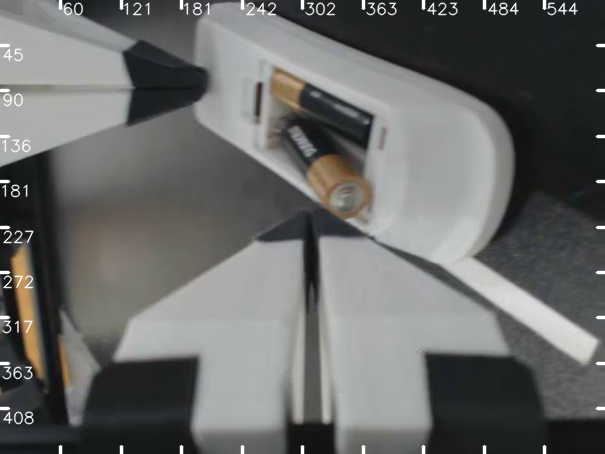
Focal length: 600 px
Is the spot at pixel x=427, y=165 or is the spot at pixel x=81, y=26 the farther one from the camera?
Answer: The spot at pixel x=81, y=26 is farther.
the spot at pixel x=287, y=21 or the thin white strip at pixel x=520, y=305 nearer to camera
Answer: The nearer one is the thin white strip at pixel x=520, y=305.
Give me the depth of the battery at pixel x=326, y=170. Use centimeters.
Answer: 17.7 cm.
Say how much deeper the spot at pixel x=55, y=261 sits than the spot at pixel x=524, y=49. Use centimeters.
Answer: The spot at pixel x=55, y=261 is 45.1 cm farther back.
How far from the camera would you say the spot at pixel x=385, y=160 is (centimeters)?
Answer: I'd say 16.6 cm.
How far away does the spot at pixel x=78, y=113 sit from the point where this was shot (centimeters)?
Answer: About 20.4 cm.
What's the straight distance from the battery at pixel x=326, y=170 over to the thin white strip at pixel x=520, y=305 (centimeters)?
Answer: The distance is about 6.7 cm.
